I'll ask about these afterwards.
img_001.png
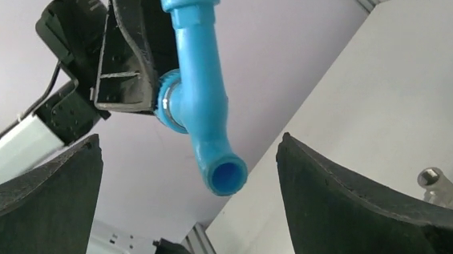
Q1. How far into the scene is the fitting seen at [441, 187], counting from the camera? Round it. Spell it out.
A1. Thirty-five centimetres

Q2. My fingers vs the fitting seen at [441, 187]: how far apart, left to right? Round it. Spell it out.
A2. Twenty-five centimetres to the right

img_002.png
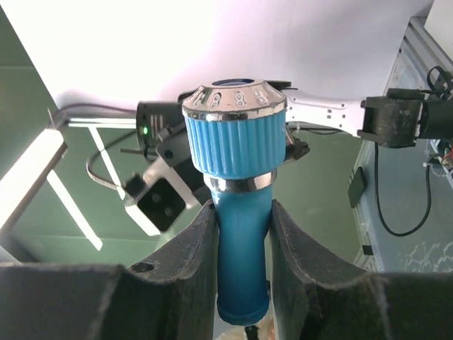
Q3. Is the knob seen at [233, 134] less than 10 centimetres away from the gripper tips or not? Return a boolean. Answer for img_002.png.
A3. True

